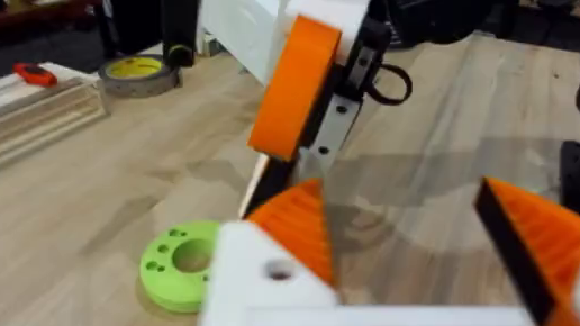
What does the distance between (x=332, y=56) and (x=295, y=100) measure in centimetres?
2.5

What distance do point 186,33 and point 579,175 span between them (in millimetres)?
410

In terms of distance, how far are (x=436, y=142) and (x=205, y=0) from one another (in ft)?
1.145

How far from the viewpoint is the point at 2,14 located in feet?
4.137

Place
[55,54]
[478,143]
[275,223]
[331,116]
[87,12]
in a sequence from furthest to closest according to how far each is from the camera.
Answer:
[87,12] > [55,54] > [478,143] > [331,116] > [275,223]

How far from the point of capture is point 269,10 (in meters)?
0.267

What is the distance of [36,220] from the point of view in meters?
0.409

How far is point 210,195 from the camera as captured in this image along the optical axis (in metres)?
0.441

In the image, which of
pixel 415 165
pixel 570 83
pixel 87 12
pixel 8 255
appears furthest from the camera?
pixel 87 12

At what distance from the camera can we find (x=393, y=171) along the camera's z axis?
0.477 m

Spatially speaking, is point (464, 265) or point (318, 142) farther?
point (464, 265)

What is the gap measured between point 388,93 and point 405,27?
335mm

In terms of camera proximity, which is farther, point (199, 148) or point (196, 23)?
point (199, 148)

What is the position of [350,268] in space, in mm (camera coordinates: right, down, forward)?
(54, 93, 361)

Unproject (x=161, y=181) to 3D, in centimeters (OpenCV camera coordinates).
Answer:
(-14.2, 2.1, 45.8)

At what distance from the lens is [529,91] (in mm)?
652

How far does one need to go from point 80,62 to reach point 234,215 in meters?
2.774

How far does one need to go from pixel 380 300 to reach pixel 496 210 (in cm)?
20.6

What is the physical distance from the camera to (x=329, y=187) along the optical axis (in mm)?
453

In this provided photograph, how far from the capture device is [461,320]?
8.7 cm

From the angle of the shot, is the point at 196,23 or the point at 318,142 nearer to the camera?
the point at 318,142

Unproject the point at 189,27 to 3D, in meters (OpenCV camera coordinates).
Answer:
(-0.081, -0.110, 0.338)

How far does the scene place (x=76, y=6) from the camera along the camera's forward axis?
1381 millimetres
